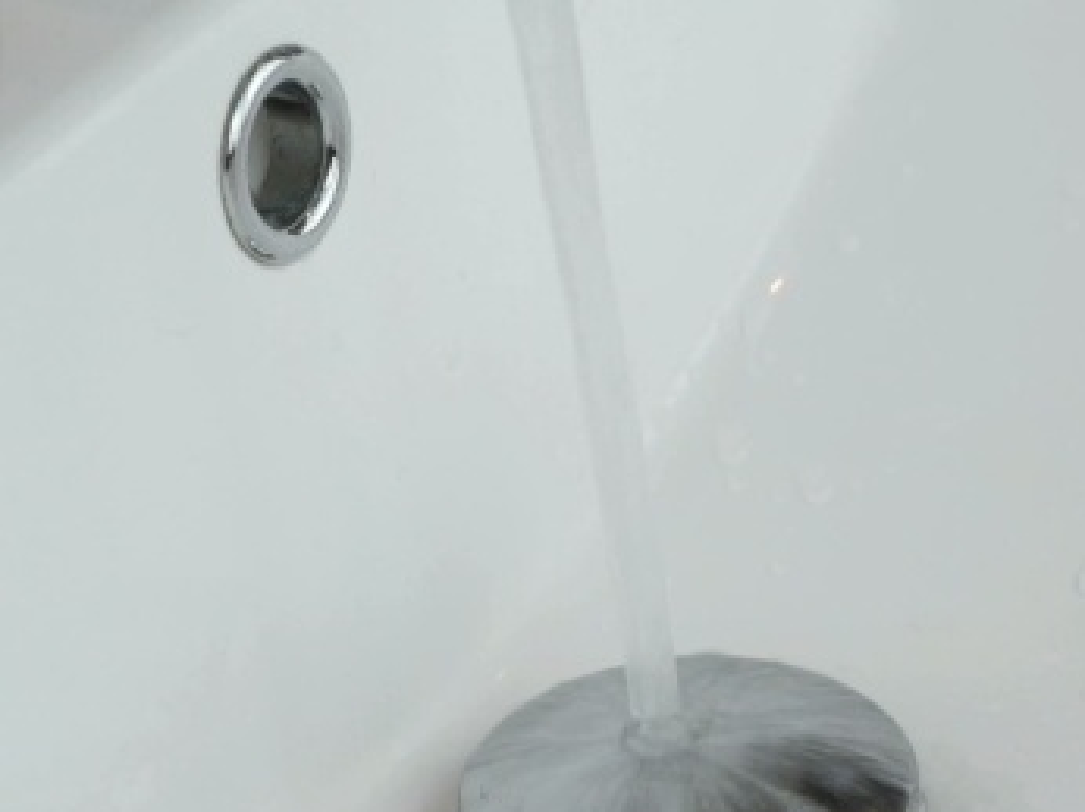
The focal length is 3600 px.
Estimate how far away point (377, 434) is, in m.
0.505
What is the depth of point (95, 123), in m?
0.450
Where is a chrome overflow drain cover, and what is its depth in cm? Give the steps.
Location: (286, 155)
Edges: (274, 261), (296, 48)
Apparent size = √((296 - 274)² + (261 - 48)²) = 214 px
True size ≈ 2.9 cm
Depth = focal length · true size / apparent size = 3600 · 2.9 / 214 = 48.8 cm
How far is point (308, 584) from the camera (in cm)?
49.2
